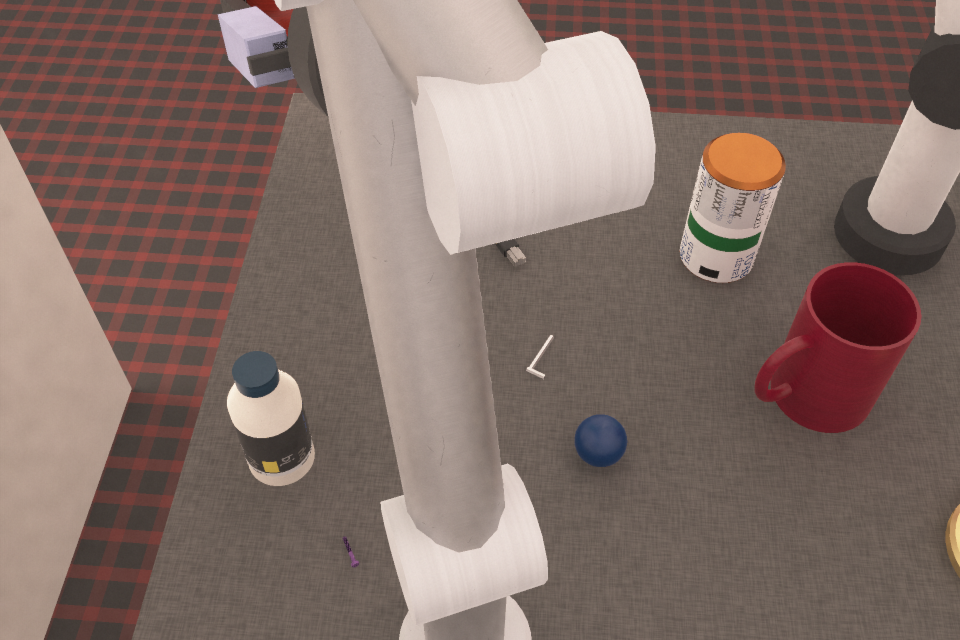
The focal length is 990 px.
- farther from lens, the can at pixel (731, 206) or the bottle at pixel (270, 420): The can
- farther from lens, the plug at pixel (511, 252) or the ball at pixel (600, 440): The plug
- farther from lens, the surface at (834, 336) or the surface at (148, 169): The surface at (148, 169)
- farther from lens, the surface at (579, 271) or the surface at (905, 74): The surface at (905, 74)
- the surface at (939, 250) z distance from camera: 86 cm
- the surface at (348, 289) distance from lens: 86 cm
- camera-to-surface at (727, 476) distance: 75 cm
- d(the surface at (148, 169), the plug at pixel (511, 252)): 117 cm
